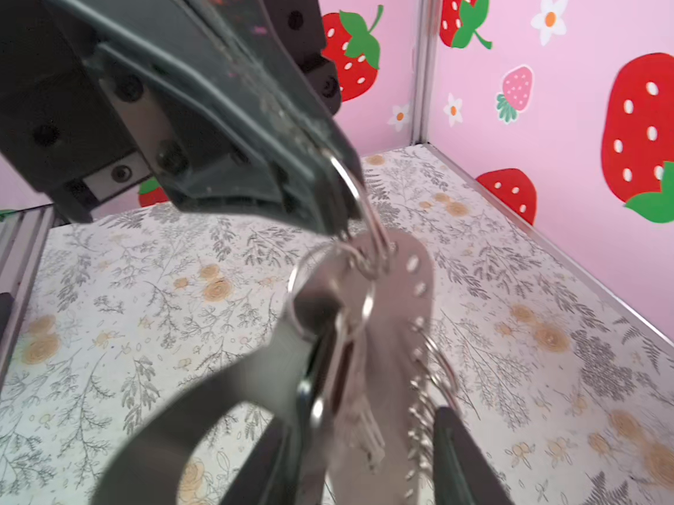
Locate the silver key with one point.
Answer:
[366, 423]

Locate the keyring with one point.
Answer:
[412,286]

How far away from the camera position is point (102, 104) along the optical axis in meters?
0.113

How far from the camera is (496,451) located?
38.7 centimetres

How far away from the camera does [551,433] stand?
1.296ft

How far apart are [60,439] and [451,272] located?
478mm

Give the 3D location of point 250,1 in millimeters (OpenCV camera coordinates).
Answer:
(-18, -50, 80)

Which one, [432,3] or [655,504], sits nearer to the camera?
[655,504]

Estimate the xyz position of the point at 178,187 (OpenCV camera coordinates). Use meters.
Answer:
(-0.045, -0.018, 0.115)

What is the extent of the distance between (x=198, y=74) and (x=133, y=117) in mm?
42

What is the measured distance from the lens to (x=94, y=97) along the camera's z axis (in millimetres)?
110

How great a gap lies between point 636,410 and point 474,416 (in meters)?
0.170

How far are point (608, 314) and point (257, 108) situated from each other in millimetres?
567

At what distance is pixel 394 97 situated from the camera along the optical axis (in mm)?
830

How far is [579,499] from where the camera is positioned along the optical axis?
0.355 m

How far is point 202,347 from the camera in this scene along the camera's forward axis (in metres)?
0.494

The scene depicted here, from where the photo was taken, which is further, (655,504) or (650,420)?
(650,420)

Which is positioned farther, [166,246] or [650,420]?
[166,246]

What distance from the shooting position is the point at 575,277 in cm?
54.1
